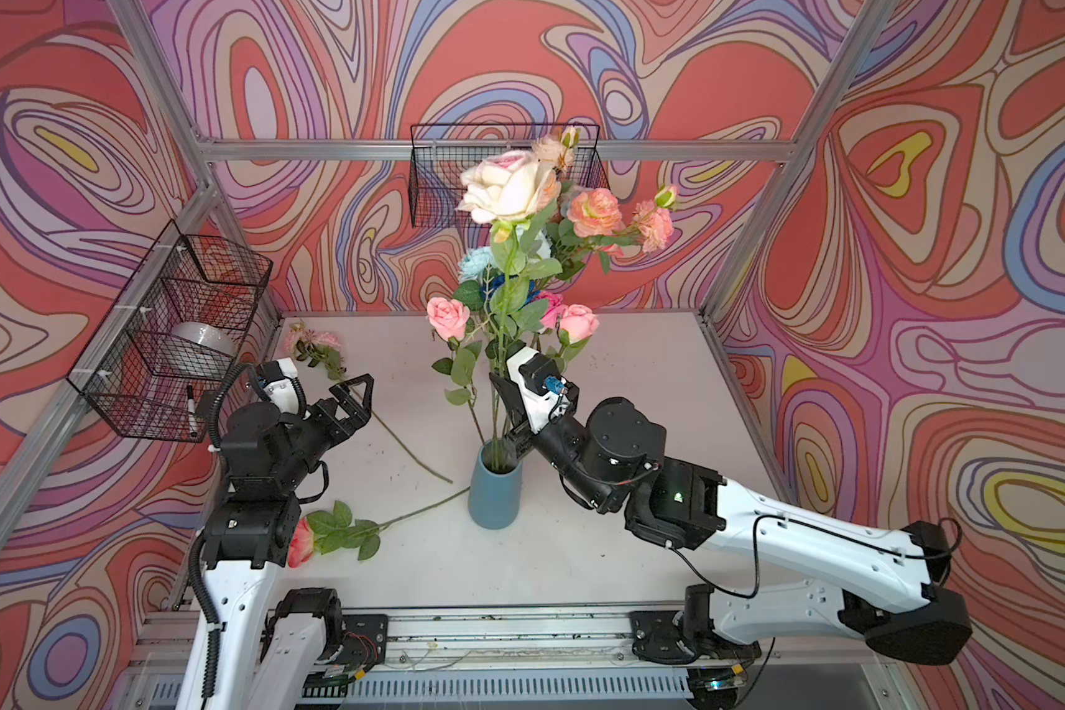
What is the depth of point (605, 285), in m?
1.243
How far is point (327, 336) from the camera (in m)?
1.113
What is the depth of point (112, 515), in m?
0.705
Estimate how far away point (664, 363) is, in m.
1.135
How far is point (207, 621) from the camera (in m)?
0.427
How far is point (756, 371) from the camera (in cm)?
108.9
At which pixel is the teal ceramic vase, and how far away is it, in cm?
(493, 503), 89.1 cm
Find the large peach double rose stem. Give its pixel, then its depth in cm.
(595, 221), 66.7 cm
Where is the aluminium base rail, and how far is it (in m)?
(544, 659), 0.738 m
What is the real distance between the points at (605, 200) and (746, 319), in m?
0.673
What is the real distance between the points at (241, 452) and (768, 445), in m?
1.081
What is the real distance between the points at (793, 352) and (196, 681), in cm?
111.4
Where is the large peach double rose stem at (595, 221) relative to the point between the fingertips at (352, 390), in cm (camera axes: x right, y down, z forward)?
36.6, -25.0, -3.6
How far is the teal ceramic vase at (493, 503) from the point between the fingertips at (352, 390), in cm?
37.7
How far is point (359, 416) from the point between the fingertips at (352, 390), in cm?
10.5
